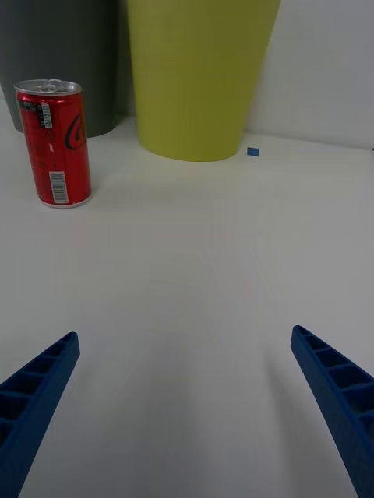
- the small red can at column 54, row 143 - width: 5.0 centimetres.
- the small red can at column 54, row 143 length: 10.9 centimetres.
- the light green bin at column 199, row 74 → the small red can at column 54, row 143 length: 19.8 centimetres.
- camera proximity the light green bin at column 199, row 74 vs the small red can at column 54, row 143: The small red can.
